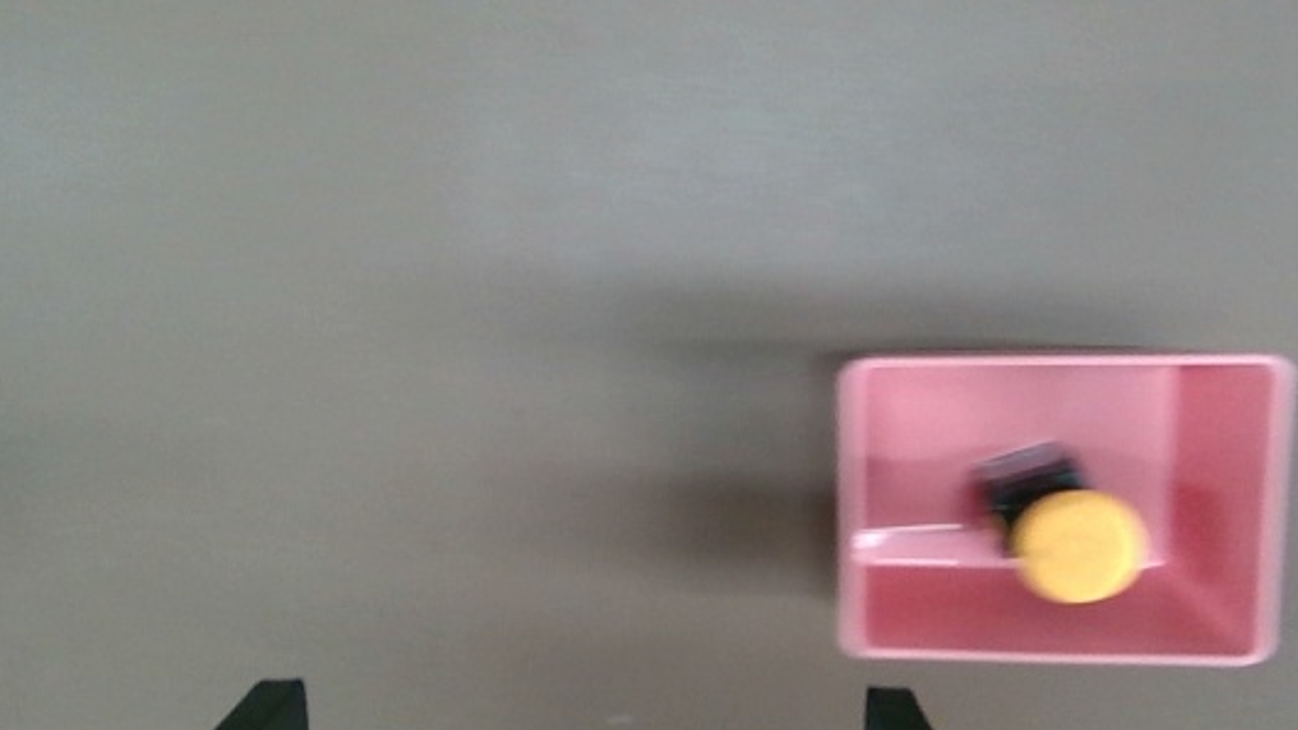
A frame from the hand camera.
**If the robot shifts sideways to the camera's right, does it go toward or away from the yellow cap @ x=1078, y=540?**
toward

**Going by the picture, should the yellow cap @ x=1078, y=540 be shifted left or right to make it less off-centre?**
left

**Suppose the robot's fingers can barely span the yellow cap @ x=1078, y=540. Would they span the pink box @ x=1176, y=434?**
no

